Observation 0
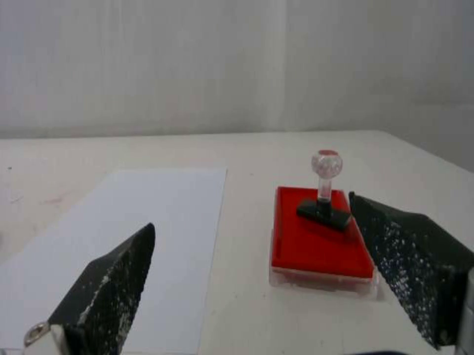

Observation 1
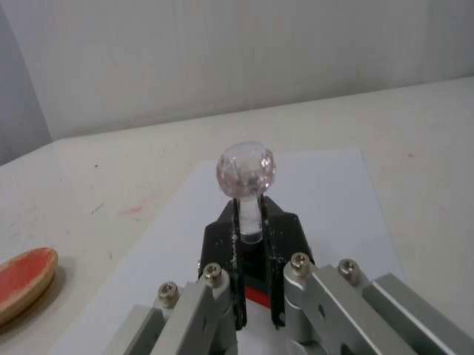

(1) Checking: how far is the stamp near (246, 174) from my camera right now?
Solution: approximately 11.7 centimetres
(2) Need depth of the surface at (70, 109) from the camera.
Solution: approximately 65.2 centimetres
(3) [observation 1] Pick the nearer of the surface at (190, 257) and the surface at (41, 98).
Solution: the surface at (190, 257)
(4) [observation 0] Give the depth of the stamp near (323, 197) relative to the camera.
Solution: approximately 26.4 centimetres
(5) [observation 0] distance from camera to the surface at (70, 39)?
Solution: approximately 58.3 centimetres
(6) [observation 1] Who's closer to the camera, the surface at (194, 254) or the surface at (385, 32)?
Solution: the surface at (194, 254)
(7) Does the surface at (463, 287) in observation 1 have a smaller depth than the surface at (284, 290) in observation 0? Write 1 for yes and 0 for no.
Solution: 1
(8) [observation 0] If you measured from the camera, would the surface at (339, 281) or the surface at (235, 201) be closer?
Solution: the surface at (339, 281)
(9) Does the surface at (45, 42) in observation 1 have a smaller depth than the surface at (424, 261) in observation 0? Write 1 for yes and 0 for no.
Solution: 0
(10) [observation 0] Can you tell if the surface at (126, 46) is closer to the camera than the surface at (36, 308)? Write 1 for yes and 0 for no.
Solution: 0
